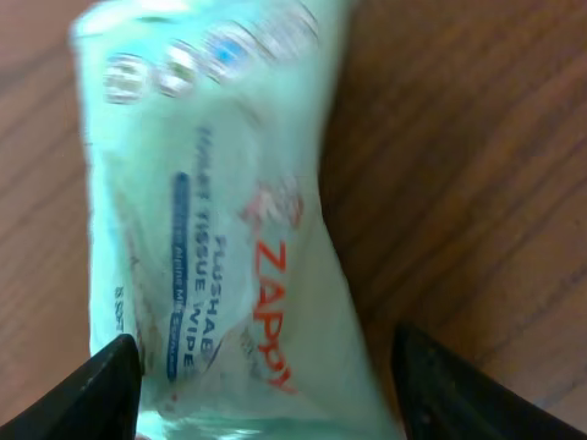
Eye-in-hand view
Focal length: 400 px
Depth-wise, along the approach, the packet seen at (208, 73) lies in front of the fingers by 3.3 cm.
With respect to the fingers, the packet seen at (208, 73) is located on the left.
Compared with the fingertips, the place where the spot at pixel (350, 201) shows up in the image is higher.
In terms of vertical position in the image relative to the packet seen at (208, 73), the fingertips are further down.
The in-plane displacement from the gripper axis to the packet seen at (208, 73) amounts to 1.2 cm to the left and 6.3 cm up.
